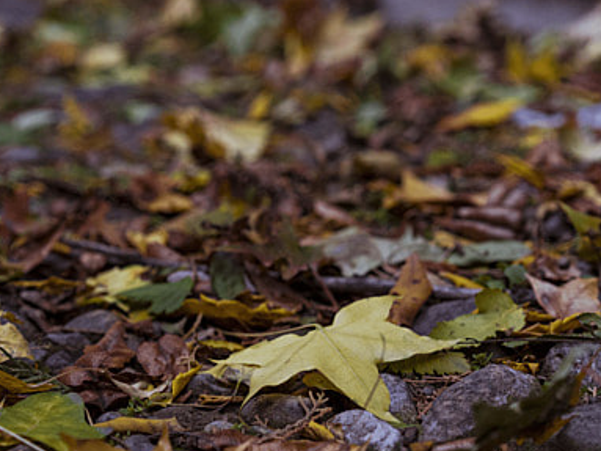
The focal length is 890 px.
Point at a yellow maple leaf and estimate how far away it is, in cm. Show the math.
Pixel: (339, 355)
Endpoints: (211, 371), (455, 343)
Size in pixels = sqrt((455 - 211)^2 + (371 - 343)^2) = 246 px
Actual size: about 9.2 cm
Depth = focal length * actual size / size in pixels = 890 * 9.2 / 246 = 33.3 cm
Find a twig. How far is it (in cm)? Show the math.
Pixel: (322, 280)
Endpoints: (65, 242), (473, 296)
Size in pixels = sqrt((473 - 65)^2 + (296 - 242)^2) = 412 px
Actual size: about 18.6 cm
Depth = focal length * actual size / size in pixels = 890 * 18.6 / 412 = 40.2 cm
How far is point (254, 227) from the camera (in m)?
0.437
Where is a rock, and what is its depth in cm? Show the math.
Pixel: (469, 395)
Endpoints: (422, 429), (529, 374)
Size in pixels = sqrt((529 - 422)^2 + (429 - 374)^2) = 120 px
Actual size: about 4.3 cm
Depth = focal length * actual size / size in pixels = 890 * 4.3 / 120 = 31.9 cm
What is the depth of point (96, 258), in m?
0.445
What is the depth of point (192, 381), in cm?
35.0
